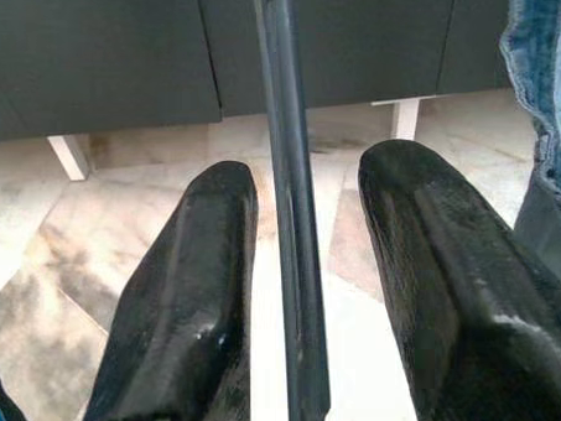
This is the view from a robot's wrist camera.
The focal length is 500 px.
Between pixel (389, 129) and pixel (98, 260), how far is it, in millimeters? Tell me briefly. About 713 millimeters apart.
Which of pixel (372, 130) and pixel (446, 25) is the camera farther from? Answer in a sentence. Pixel (372, 130) is farther.
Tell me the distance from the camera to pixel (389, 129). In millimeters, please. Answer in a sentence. The camera is 1185 millimeters from pixel (389, 129).
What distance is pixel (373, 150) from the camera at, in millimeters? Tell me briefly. Around 95 millimeters.
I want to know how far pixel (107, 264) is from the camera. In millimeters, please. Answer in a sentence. It's about 1008 millimeters away.
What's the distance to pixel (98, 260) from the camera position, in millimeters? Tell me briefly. Approximately 1016 millimeters.
